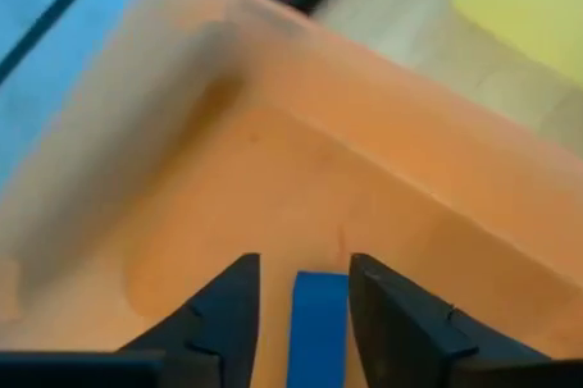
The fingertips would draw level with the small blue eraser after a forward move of 1 in.
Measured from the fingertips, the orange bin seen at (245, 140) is 3 in away.
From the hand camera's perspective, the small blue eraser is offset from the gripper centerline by 2 in down.
